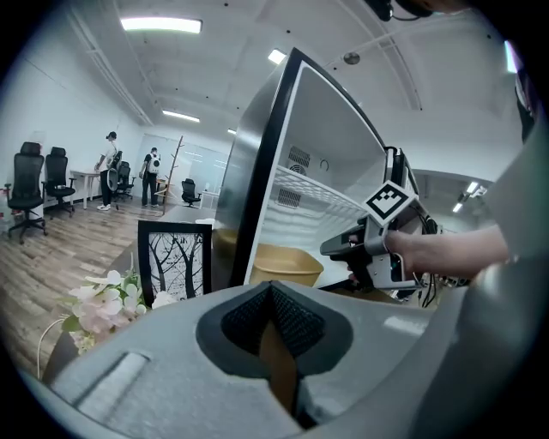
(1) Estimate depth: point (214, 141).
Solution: Around 153.3 in
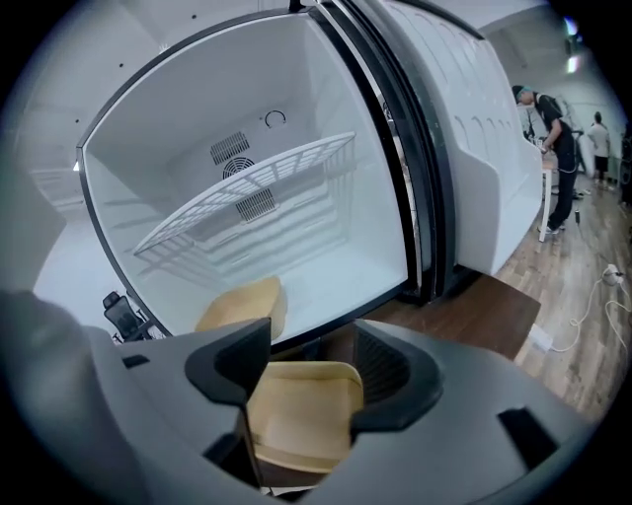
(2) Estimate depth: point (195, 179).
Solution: Around 10.9 in
